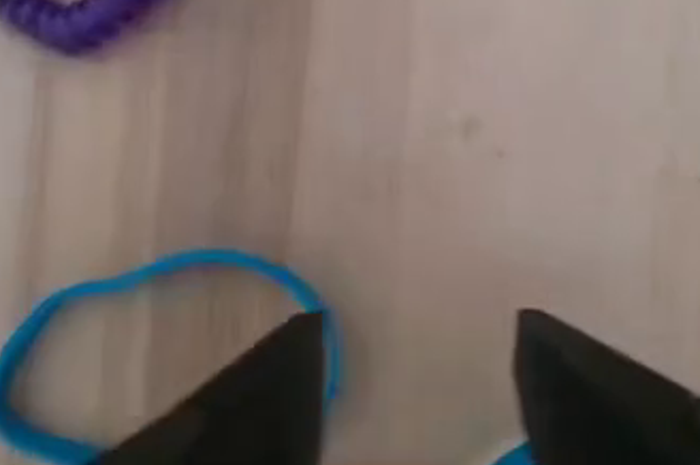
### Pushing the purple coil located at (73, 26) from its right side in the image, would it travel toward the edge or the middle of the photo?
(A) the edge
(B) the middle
A

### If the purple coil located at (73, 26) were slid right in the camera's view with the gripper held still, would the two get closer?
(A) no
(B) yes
B

